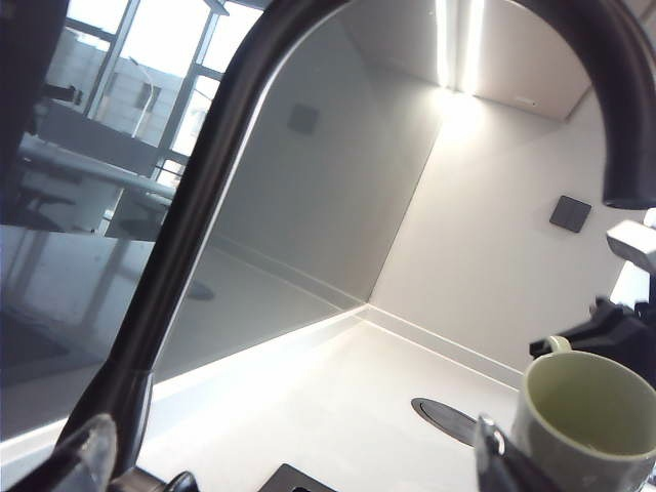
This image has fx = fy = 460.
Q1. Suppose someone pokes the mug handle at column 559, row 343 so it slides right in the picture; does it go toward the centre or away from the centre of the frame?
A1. away from the centre

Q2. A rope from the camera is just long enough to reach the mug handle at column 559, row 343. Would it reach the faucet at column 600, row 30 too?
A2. yes

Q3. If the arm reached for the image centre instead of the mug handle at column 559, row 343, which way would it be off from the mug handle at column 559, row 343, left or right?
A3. left

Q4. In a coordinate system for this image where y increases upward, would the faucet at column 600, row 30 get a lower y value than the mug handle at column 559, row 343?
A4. no

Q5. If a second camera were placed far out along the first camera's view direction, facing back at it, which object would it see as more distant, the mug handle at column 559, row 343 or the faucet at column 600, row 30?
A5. the faucet

